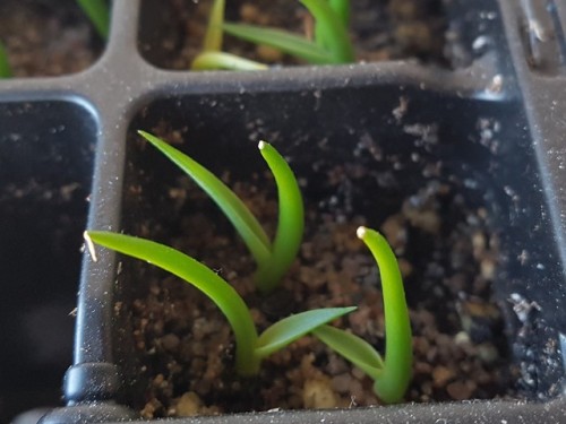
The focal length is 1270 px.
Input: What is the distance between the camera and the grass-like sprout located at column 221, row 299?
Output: It's 12.7 cm away.
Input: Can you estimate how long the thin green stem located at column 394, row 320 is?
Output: 1.7 cm.
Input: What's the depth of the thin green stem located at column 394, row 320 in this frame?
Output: Looks like 12.5 cm.
